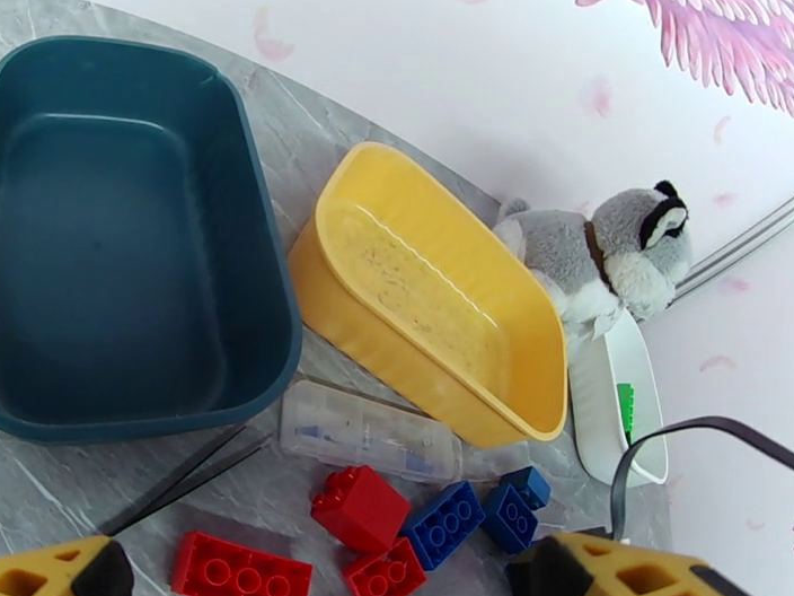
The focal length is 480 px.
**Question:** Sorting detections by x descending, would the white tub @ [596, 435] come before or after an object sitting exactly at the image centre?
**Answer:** Before.

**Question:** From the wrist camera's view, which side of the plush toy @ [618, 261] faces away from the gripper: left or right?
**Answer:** Right.

